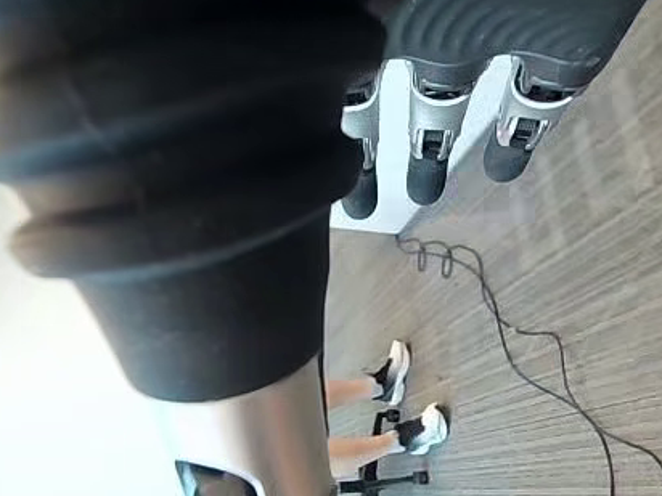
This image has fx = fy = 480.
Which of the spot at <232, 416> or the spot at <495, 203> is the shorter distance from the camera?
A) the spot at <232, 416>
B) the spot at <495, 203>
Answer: A)
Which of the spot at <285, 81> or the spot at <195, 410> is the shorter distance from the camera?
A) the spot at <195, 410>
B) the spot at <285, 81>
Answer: B)
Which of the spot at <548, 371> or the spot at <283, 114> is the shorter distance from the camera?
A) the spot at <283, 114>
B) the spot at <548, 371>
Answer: A)
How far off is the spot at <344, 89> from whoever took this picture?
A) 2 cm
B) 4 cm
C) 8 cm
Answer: C)
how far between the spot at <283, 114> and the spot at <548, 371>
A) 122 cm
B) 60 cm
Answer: A)
